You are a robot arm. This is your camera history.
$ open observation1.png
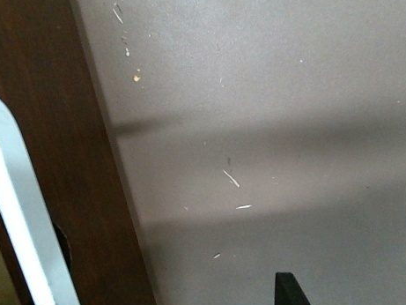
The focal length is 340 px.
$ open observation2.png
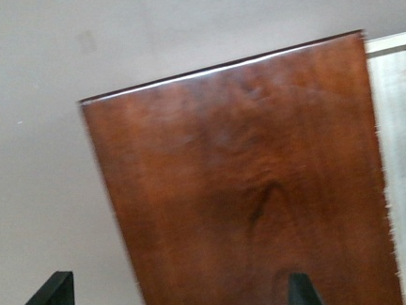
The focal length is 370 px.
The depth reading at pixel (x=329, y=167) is 0.32 m.
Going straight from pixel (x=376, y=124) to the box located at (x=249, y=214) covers 0.14 m.
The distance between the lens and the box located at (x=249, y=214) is 0.34 m.
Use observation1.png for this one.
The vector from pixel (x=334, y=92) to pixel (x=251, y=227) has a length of 0.11 m.
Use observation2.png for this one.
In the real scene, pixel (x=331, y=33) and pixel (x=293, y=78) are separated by 0.23 m, point to point.
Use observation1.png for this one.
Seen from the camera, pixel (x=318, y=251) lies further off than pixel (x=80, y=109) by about 0.04 m.
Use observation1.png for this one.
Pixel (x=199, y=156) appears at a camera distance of 0.25 m.
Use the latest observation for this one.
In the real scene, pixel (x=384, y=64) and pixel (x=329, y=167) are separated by 0.14 m, point to point.
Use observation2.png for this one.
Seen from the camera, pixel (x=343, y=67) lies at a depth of 0.30 m.
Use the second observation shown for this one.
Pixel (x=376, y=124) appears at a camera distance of 0.31 m.
